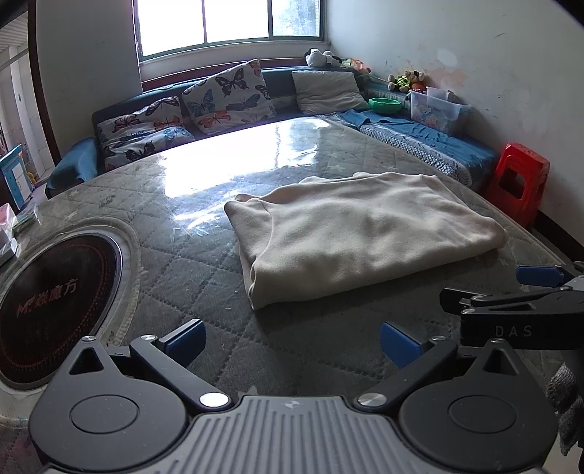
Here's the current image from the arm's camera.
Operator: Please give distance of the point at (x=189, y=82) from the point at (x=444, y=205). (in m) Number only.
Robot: 2.039
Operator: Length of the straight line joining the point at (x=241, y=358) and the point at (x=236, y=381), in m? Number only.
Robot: 0.018
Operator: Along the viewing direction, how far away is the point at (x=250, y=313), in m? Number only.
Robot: 0.207
